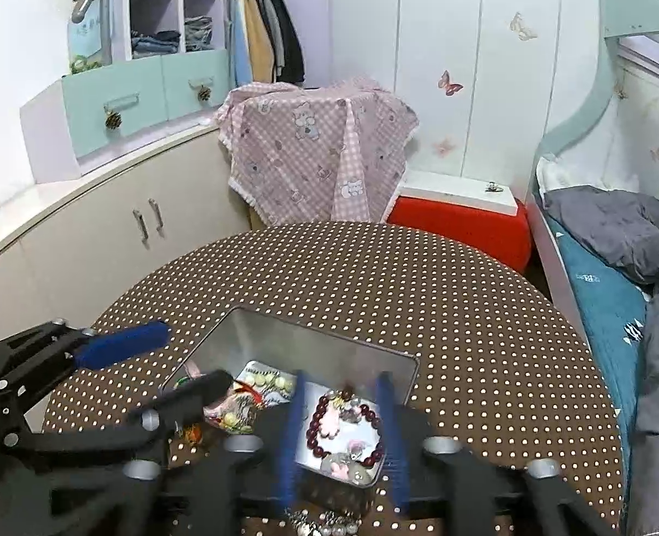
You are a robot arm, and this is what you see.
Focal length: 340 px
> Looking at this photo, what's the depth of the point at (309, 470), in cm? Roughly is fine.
It's 14 cm away.
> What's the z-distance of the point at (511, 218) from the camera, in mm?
Maybe 1317 mm.
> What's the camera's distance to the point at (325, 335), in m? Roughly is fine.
I'd say 0.22 m.
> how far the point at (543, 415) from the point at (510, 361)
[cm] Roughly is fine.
Somewhere around 6 cm.
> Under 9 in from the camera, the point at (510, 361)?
No.
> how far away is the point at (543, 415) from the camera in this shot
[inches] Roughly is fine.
About 9 in.
